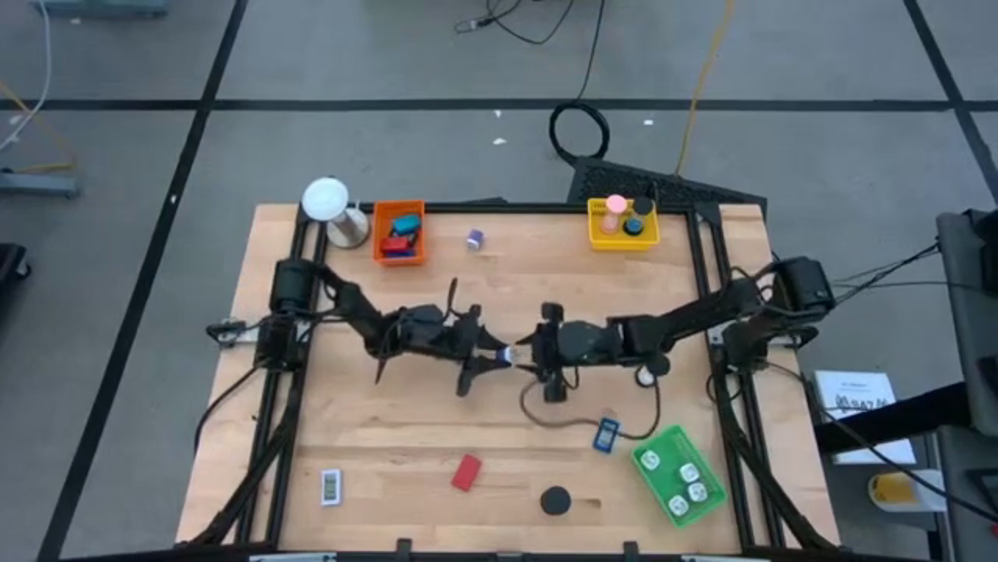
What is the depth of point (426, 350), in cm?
94.2
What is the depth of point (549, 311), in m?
0.894
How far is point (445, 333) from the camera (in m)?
0.948
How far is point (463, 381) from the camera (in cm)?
90.3
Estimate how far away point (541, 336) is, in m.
0.830
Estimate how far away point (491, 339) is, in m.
0.981
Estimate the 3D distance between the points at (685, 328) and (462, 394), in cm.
41.4
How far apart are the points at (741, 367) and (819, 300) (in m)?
0.290
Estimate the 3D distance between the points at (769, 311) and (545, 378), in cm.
38.0
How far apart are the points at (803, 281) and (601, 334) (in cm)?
28.4
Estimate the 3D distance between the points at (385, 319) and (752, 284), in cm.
60.2
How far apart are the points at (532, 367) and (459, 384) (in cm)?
13.7
